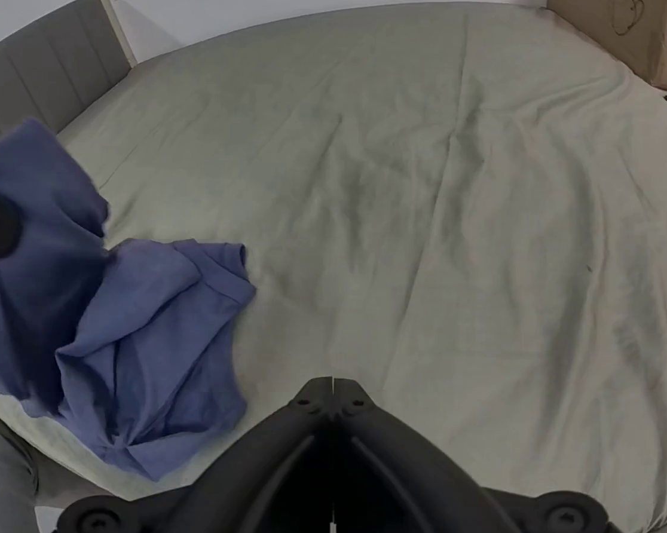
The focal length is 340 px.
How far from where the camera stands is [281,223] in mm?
305

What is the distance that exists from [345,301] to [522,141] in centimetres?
26.3

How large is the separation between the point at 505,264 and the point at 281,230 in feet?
0.624

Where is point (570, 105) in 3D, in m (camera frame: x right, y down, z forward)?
(0.321, -0.209, 0.350)

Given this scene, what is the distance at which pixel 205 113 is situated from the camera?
1.627 feet

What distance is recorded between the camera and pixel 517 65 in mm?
436

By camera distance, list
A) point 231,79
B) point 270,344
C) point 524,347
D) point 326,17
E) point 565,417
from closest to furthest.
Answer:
point 565,417 → point 524,347 → point 270,344 → point 231,79 → point 326,17

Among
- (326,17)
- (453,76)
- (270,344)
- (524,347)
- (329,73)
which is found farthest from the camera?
(326,17)

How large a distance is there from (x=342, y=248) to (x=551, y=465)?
217 mm

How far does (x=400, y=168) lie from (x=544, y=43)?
1.749 ft

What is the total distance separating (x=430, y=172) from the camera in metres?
0.310

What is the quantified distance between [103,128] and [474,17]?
3.027 feet

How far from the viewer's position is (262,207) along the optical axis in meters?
0.323

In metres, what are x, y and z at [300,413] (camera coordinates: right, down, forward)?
(-0.008, 0.038, 0.082)

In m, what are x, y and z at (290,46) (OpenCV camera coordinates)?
(-0.097, -0.489, 0.651)

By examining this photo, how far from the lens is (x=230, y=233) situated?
309mm

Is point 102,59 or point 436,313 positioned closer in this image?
point 436,313

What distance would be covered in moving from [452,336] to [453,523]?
7.07 inches

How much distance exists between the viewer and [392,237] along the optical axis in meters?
0.272

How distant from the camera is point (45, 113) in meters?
0.684

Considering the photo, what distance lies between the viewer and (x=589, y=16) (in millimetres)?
519

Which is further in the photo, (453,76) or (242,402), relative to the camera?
(453,76)

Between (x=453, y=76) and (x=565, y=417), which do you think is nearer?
(x=565, y=417)
